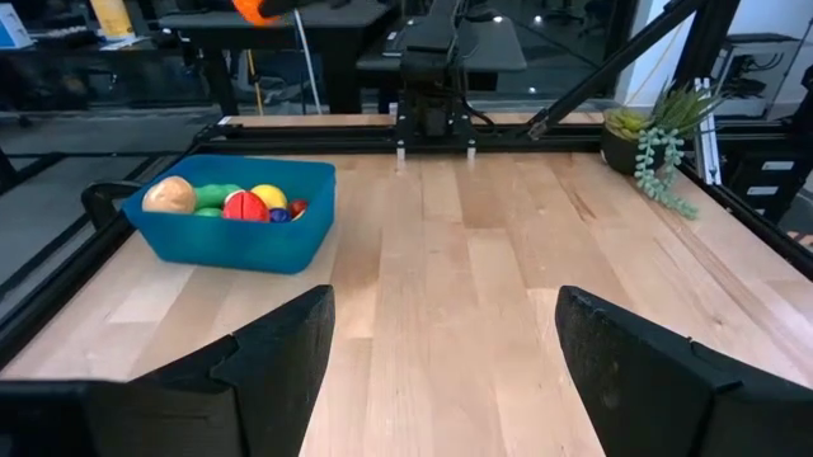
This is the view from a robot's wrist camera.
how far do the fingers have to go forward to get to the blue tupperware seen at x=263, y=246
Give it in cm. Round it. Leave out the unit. 26
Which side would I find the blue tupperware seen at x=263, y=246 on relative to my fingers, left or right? left
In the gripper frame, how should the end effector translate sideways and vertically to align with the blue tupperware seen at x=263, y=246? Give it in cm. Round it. left: 15 / down: 9
